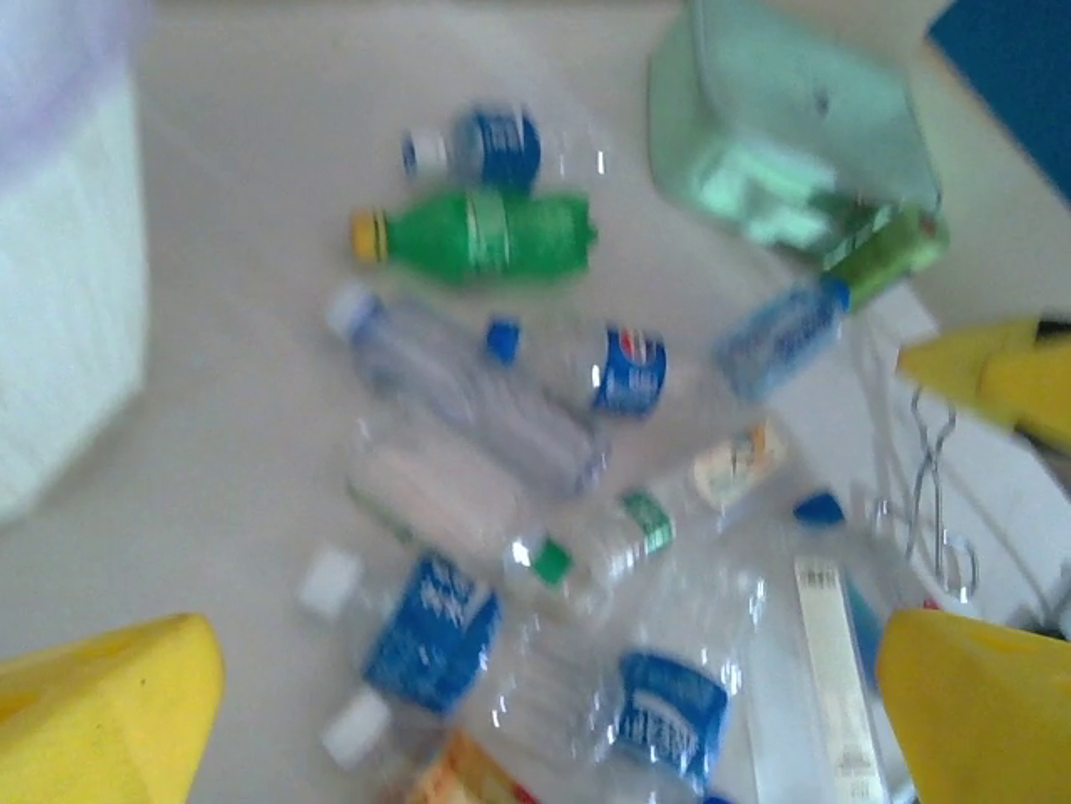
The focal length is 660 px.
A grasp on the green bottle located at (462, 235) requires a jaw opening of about 5.8 cm.
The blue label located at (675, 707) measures 4.9 cm across.
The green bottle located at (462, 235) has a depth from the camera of 41.1 cm.
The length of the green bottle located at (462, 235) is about 16.2 cm.
